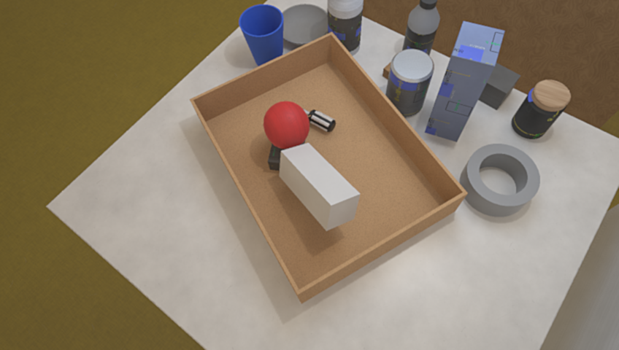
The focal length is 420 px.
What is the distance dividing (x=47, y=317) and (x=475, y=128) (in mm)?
1344

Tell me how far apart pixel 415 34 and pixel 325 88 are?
0.644 ft

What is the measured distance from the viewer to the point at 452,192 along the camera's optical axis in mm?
673

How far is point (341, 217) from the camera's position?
63.0 cm

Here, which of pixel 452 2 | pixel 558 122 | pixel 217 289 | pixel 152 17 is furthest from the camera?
pixel 152 17

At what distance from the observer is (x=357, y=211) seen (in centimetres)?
71.3

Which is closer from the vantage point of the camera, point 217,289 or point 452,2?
point 217,289

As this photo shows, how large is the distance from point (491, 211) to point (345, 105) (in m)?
0.327

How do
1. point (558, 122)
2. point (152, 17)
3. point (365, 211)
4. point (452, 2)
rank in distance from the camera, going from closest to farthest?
1. point (365, 211)
2. point (558, 122)
3. point (452, 2)
4. point (152, 17)

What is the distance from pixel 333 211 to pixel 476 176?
0.253 meters

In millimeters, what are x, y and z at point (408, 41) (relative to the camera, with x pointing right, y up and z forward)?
(192, 259, 808)

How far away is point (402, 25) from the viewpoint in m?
1.348

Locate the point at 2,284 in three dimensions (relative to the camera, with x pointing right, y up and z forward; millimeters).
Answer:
(-994, -356, 1350)

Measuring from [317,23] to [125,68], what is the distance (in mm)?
1147

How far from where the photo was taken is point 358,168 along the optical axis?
750 mm

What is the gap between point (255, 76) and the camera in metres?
0.784

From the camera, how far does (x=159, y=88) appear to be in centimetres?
168.1

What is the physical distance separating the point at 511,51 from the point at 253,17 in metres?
0.760

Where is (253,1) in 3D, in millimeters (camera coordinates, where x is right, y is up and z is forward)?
(-251, 784, 1878)

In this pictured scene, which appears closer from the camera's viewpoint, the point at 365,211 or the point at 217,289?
the point at 217,289

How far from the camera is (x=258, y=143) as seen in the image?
2.577ft

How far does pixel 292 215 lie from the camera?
716mm
